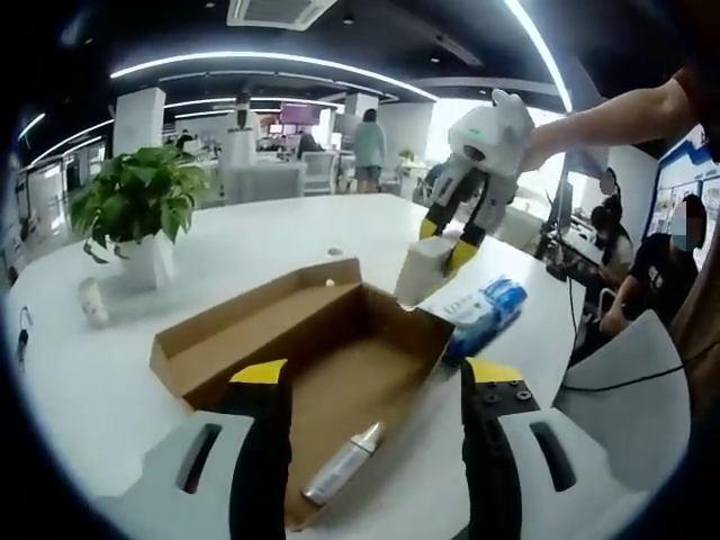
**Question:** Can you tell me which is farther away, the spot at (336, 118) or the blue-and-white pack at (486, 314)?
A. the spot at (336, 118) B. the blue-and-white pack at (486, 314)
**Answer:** A

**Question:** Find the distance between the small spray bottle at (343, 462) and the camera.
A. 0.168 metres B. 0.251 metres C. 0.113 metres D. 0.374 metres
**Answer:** A

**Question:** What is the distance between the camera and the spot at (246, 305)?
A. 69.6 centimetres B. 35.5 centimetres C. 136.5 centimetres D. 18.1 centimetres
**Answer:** B

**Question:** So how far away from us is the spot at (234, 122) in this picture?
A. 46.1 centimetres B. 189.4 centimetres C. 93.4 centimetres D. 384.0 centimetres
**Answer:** B

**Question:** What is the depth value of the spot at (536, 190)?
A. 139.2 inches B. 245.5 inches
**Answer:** A

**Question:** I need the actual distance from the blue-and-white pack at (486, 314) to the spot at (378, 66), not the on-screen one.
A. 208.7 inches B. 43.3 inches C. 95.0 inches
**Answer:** A

